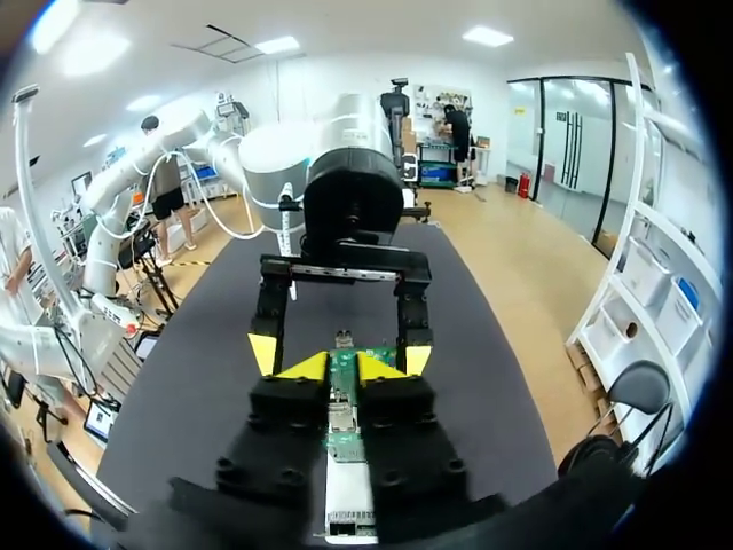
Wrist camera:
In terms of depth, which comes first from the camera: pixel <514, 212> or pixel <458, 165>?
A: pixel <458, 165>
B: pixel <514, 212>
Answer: B
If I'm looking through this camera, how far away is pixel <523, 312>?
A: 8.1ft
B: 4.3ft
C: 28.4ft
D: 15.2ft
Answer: B
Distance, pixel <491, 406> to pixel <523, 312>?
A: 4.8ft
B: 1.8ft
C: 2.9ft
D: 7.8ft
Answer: A
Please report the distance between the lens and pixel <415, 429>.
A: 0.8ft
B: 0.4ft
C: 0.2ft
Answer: C
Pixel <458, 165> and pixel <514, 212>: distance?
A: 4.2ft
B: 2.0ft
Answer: A
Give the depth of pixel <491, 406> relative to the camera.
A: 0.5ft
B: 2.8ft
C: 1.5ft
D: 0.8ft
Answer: D
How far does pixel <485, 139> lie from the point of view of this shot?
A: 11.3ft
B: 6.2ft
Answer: A
